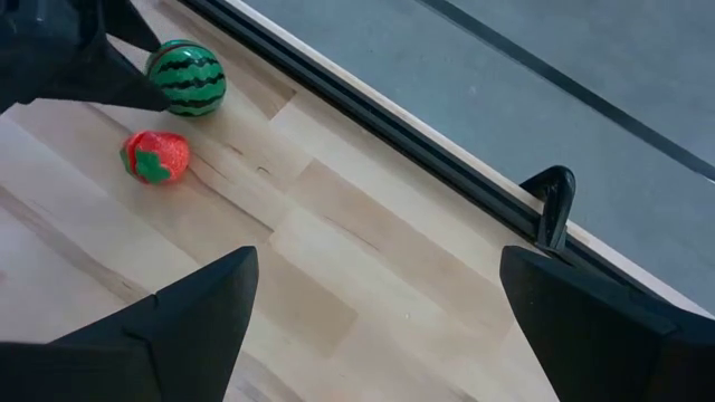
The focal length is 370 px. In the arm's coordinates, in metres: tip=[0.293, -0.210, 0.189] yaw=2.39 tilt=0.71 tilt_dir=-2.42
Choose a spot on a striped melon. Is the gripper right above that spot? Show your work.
Striped melon: pixel (184, 70)
Spot straight below the gripper: (349, 304)
Gap right in the image ≈ -0.135 m
Gap up in the image ≈ 0.172 m
Image right, in the arm's axes = (cos(yaw), sin(yaw)) = (cos(2.39), sin(2.39)) = (-0.731, 0.683)
Image up, in the arm's axes = (-sin(yaw), cos(yaw)) = (-0.683, -0.731)
Move = gap right × image right + gap up × image up = -0.135 × (-0.731, 0.683) + 0.172 × (-0.683, -0.731) = (-0.019, -0.218) m
New position = tip + move = (0.293, -0.210) + (-0.019, -0.218) = (0.274, -0.428) m
Length of the move = √((-0.019)² + (-0.218)²) = 0.219 m
Lined up (within 0.02 m)? 0.219 ≥ 0.02, so no
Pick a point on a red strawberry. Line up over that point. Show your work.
Red strawberry: pixel (154, 152)
Spot straight below the gripper: (349, 304)
Gap right in the image ≈ -0.153 m
Gap up in the image ≈ 0.108 m
Image right, in the arm's axes = (cos(yaw), sin(yaw)) = (cos(2.39), sin(2.39)) = (-0.731, 0.683)
Image up, in the arm's axes = (-sin(yaw), cos(yaw)) = (-0.683, -0.731)
Move = gap right × image right + gap up × image up = -0.153 × (-0.731, 0.683) + 0.108 × (-0.683, -0.731) = (0.038, -0.183) m
New position = tip + move = (0.293, -0.210) + (0.038, -0.183) = (0.331, -0.393) m
Length of the move = √(0.038² + (-0.183)²) = 0.187 m
Already lined up (within 0.02 m)? 0.187 ≥ 0.02, so no
